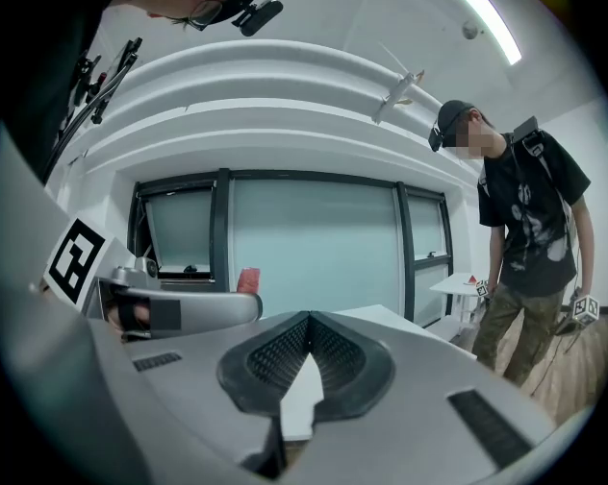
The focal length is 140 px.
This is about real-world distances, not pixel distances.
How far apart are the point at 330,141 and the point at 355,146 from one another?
0.662ft

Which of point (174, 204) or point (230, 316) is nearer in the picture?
point (230, 316)

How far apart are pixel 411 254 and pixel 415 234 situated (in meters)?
0.313

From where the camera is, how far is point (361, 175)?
123.8 centimetres

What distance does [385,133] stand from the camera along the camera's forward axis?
92.1 centimetres

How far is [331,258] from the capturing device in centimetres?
119.8

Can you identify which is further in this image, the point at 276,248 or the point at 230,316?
the point at 276,248

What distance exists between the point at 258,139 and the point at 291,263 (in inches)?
36.08

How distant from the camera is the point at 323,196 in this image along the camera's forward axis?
1.226 meters

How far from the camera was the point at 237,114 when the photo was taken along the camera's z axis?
2.408 feet

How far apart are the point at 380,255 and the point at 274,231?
0.997 meters

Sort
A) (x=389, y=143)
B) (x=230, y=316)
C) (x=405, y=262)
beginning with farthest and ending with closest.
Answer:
1. (x=405, y=262)
2. (x=389, y=143)
3. (x=230, y=316)

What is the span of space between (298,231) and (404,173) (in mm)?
1138

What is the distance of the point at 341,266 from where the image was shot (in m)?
1.210

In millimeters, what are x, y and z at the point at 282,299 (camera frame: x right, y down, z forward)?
(-171, 446, 1098)

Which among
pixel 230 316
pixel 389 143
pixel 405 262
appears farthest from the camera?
pixel 405 262

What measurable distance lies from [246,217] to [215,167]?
1.547ft

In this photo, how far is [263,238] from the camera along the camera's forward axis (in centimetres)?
110.5

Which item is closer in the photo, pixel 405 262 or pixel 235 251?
pixel 235 251

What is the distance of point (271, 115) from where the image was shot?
0.785 m

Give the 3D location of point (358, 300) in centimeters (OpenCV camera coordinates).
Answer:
(48.9, 52.2, 122.1)

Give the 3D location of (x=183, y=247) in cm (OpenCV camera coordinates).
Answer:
(-106.9, 4.2, 108.7)

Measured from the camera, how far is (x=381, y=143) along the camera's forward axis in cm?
100.3
